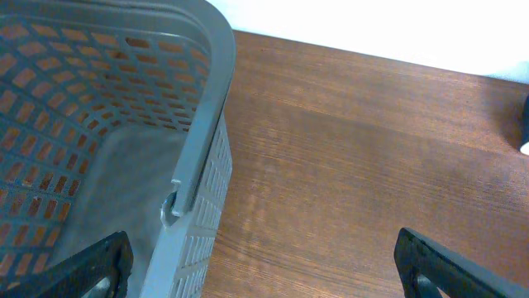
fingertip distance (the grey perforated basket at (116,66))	0.312 metres
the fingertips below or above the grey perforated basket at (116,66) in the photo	below
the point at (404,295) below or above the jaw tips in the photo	below
